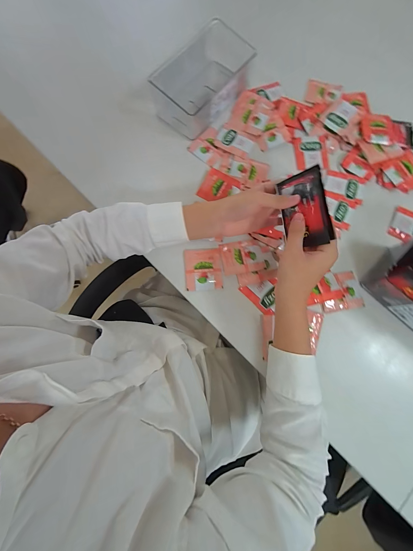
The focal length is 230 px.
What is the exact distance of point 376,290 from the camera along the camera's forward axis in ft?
1.321

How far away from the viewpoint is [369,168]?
1.541ft

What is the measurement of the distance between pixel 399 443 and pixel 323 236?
0.342 metres

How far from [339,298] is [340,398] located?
0.537 feet

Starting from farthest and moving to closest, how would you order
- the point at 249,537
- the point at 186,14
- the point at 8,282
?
1. the point at 186,14
2. the point at 8,282
3. the point at 249,537

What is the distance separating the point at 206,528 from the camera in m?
0.202

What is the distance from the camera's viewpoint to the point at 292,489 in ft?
0.908

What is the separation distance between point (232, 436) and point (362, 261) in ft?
1.311

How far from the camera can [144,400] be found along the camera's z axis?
0.322 meters

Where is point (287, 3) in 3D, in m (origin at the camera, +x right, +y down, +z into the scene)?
(0.216, -0.729, 0.614)

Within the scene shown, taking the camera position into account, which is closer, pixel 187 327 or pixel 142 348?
pixel 142 348

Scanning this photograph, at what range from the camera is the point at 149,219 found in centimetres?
36.8

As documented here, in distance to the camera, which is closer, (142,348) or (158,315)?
(142,348)

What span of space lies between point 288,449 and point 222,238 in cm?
33.0

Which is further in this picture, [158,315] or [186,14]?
[186,14]

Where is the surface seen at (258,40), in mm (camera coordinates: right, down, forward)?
(159, -727, 708)

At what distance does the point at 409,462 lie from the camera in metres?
0.364

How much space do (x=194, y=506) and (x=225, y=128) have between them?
1.939 feet

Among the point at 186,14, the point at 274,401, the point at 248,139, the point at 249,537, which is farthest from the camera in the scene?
the point at 186,14

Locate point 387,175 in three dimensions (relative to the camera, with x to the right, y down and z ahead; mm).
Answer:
(358, -198, 466)

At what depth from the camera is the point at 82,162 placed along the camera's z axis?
125.8 cm

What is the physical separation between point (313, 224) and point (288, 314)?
0.129 metres

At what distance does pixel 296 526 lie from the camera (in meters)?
0.256
